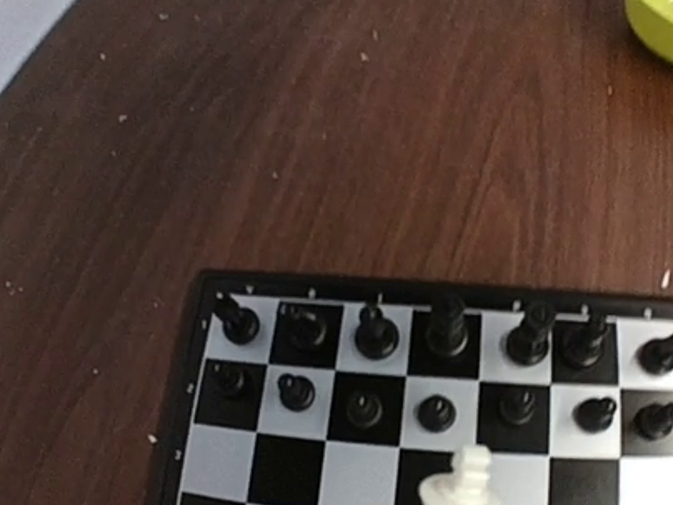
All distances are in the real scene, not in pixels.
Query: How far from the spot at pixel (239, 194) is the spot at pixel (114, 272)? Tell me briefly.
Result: Straight line: 86 mm.
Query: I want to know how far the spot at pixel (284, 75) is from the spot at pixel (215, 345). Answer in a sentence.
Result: The distance is about 193 mm.
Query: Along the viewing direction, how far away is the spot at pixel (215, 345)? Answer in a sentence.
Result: The spot at pixel (215, 345) sits about 261 mm away.
